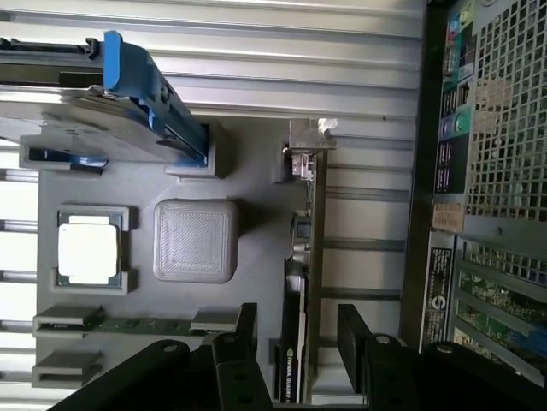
Comparing the spot at pixel x=495, y=119 with the spot at pixel x=387, y=187, the object at greater depth is the spot at pixel x=387, y=187.
The gpu at x=293, y=360 is at a depth of 7 in.
Comparing how far the spot at pixel x=364, y=336 and the spot at pixel x=542, y=246 are from the camera, the farther is the spot at pixel x=542, y=246.
Measured from the camera, the spot at pixel x=341, y=46 is 10 in away.
The distance between the lens and the spot at pixel x=338, y=29 is 10 in.
In camera coordinates, the spot at pixel x=408, y=126 has a depth of 10 in.
